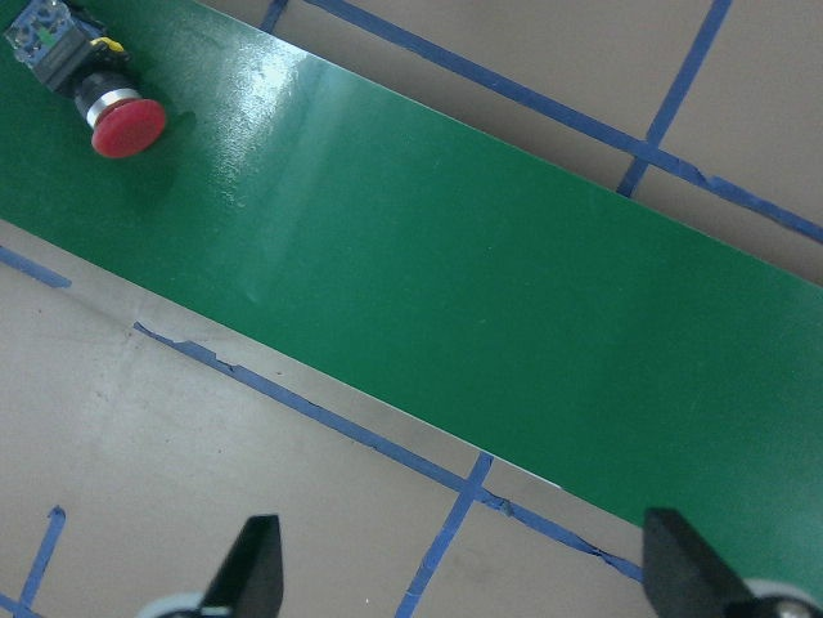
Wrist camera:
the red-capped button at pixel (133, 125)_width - 3.8 centimeters
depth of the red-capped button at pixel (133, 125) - 29.8 centimeters
